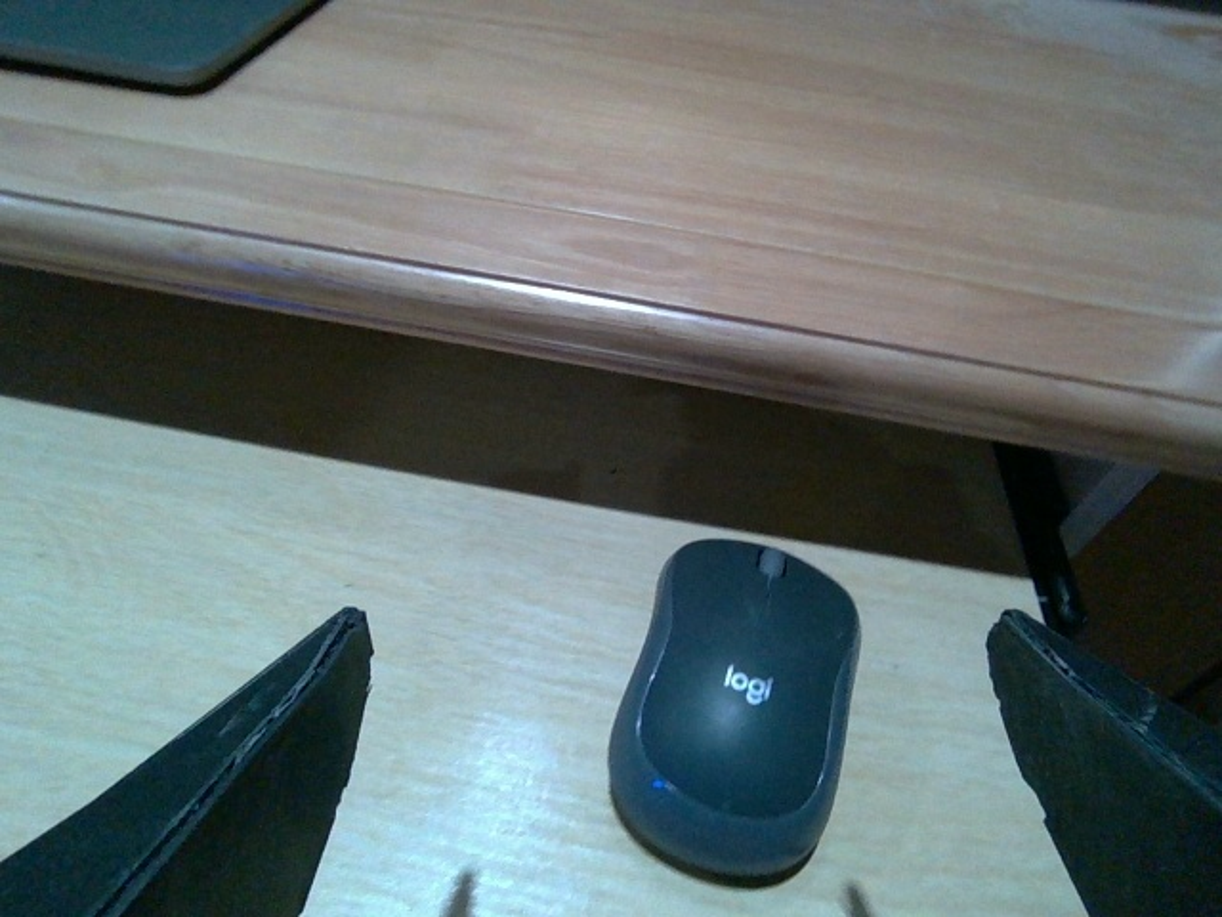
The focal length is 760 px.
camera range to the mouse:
17.6 cm
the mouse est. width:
5.3 cm
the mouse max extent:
8.4 cm
